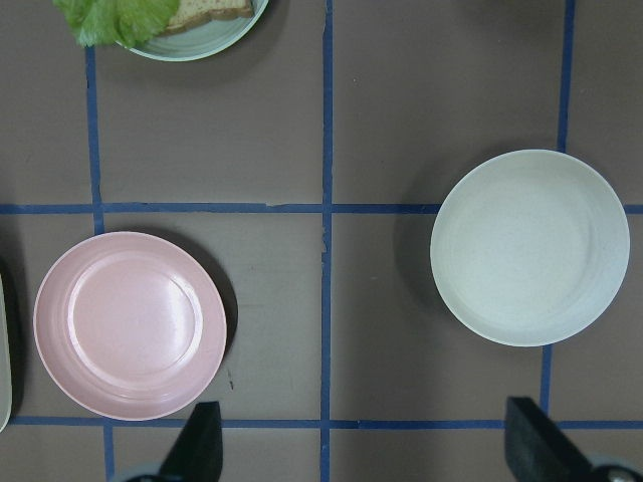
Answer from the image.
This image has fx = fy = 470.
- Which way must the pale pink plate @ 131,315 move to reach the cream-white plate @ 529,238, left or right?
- Right
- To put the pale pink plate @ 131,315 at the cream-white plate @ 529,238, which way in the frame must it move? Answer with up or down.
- Up
